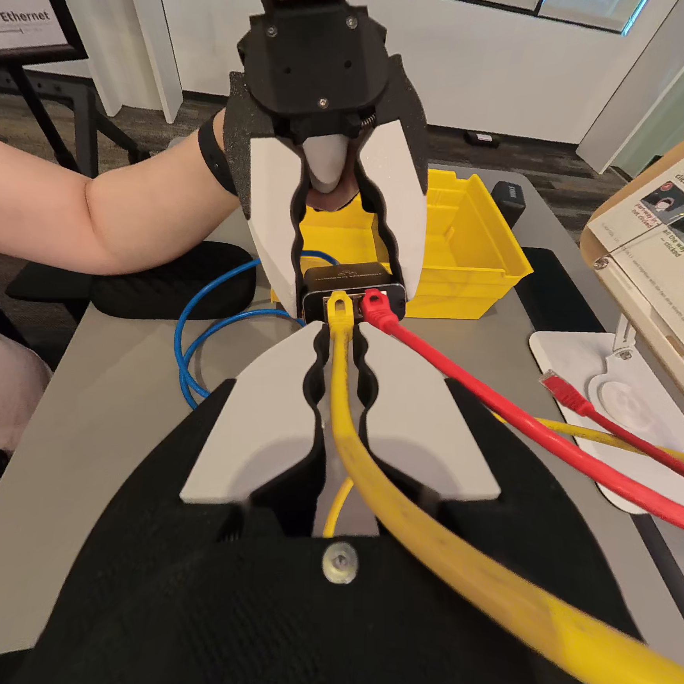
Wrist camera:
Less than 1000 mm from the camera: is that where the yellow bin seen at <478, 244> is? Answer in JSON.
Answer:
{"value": true}
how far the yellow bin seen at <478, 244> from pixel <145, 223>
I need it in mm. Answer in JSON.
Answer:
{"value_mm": 416}
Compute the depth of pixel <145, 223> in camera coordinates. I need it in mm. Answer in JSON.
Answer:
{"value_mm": 326}
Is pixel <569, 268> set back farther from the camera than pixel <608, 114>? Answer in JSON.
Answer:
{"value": false}
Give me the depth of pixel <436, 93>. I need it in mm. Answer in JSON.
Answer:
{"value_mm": 2454}
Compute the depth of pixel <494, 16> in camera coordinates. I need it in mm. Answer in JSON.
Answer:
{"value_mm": 2131}
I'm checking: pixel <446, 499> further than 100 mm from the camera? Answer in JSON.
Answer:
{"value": false}
